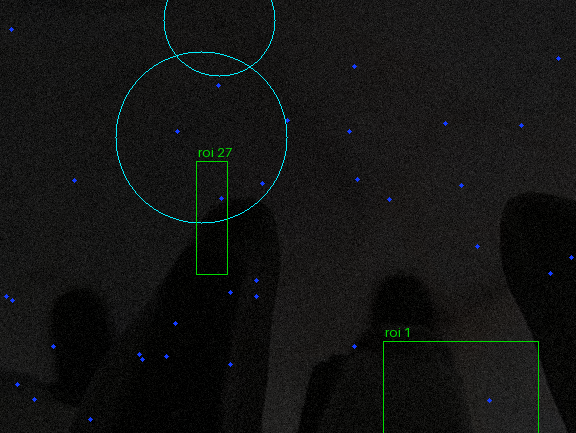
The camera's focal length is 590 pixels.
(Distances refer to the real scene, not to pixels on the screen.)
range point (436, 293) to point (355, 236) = 10.9 cm.
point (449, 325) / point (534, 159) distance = 20.7 cm.
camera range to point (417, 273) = 64.9 cm.
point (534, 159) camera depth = 63.3 cm.
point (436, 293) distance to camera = 64.6 cm.
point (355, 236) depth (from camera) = 65.9 cm.
